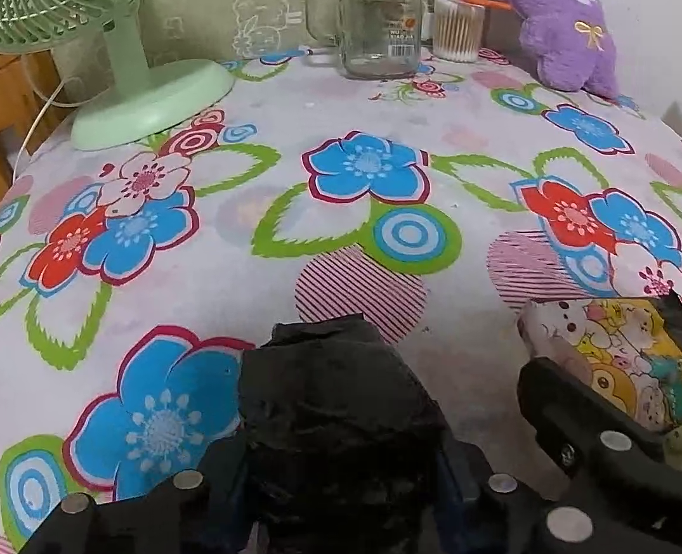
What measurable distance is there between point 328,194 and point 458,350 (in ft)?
0.361

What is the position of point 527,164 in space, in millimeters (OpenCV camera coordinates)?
(120, -75, 226)

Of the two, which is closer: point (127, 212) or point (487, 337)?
point (487, 337)

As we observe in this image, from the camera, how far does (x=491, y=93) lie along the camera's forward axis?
1.015ft

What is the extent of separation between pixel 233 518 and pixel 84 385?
0.109 m

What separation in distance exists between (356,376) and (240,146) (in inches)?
8.27

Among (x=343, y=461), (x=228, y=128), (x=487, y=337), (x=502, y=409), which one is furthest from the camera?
(x=228, y=128)

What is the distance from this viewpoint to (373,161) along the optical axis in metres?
0.227

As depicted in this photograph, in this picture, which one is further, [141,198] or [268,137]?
[268,137]

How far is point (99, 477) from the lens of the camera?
0.108 m

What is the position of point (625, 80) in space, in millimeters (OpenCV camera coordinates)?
(483, -349, 473)

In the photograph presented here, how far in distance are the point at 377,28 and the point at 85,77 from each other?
362 mm

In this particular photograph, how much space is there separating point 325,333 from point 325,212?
0.110 meters

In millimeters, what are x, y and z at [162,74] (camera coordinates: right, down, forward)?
(-178, -208, 327)

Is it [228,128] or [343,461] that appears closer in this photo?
[343,461]

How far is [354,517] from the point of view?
0.079 metres

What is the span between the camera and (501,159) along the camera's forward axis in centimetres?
23.0

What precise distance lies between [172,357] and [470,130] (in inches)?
9.34

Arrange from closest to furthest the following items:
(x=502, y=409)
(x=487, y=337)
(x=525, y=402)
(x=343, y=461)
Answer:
(x=343, y=461), (x=525, y=402), (x=502, y=409), (x=487, y=337)

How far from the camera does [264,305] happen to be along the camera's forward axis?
0.520ft

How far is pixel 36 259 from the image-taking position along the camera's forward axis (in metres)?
0.190

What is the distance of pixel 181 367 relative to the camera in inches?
5.50

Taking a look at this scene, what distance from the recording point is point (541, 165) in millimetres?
227
